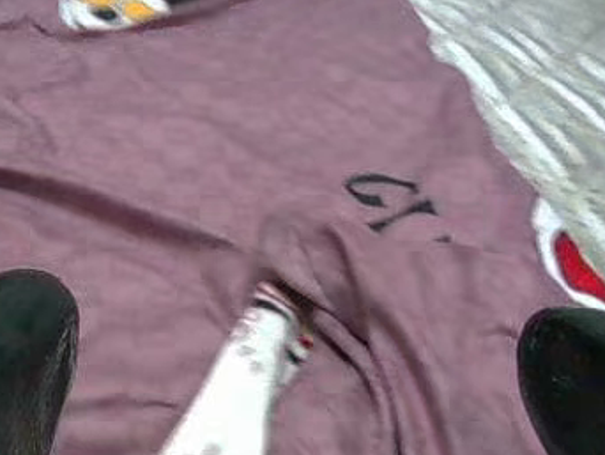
Q: Need depth of point x=466, y=289 from the camera.
A: 30.6 cm.
Q: Need depth of point x=319, y=192 from the camera.
A: 41.0 cm.
Q: Need depth of point x=600, y=124 from the camera.
A: 60.1 cm.
Q: Need depth of point x=206, y=161 from the camera.
A: 41.8 cm.
Q: Need depth of point x=7, y=218 from the camera.
A: 35.6 cm.
Q: Need depth of point x=259, y=307 from the camera.
A: 28.5 cm.
